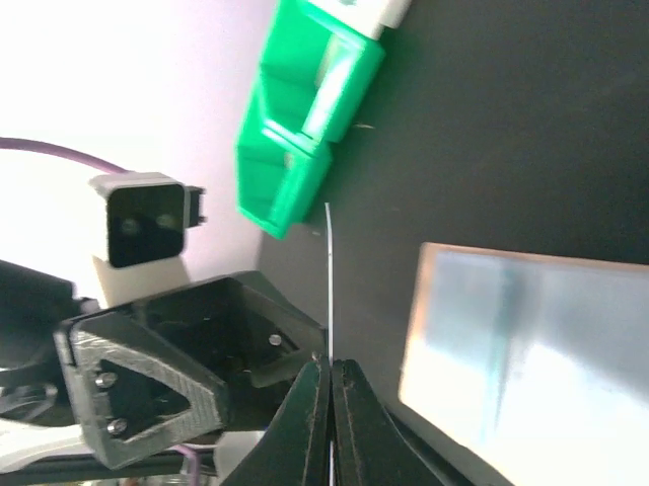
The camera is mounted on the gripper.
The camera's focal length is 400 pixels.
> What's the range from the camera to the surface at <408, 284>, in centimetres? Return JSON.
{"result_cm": 28}
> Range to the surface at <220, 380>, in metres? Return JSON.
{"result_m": 0.14}
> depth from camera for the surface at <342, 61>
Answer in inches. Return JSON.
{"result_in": 14}
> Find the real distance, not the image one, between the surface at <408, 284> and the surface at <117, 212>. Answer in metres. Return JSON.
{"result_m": 0.19}
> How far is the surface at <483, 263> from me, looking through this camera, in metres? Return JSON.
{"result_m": 0.21}
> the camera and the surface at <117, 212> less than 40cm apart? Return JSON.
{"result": true}
